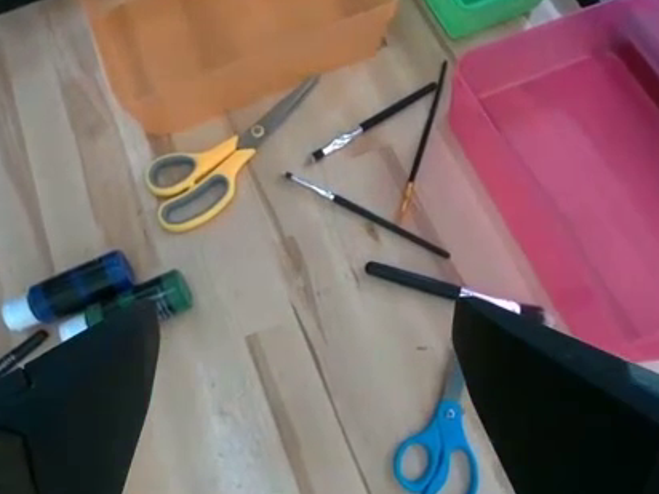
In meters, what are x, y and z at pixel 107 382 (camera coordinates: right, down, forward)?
(-0.033, 0.021, 0.076)

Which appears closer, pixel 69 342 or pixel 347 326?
pixel 69 342

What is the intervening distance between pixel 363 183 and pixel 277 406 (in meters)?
0.196

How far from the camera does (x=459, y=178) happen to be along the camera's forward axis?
0.455 meters

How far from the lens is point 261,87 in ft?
1.507

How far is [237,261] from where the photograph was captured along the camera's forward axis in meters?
0.424

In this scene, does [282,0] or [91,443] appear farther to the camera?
[282,0]

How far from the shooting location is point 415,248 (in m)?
0.433

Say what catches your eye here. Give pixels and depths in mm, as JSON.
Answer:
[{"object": "blue scissors", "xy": [440, 453], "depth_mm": 379}]

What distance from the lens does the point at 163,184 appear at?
44.3 cm

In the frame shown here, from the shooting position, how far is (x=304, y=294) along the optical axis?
41.7cm

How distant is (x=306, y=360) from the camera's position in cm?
40.1

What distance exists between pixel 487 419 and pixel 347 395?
305 millimetres

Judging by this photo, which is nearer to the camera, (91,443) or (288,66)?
(91,443)

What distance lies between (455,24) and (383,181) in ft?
0.529

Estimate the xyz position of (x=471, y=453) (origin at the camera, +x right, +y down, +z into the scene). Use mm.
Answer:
(98, 144, 381)

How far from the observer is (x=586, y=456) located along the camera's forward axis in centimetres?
7.5

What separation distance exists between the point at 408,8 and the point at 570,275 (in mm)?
291
